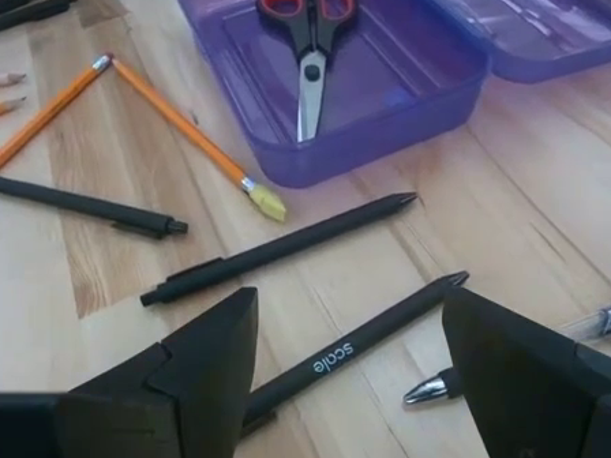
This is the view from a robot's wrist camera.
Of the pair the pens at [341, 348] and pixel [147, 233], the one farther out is pixel [147, 233].
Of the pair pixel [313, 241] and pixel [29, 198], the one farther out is pixel [29, 198].
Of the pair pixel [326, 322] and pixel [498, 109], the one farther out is pixel [498, 109].
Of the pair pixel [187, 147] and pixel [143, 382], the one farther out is pixel [187, 147].
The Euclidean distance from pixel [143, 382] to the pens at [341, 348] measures 13 cm.
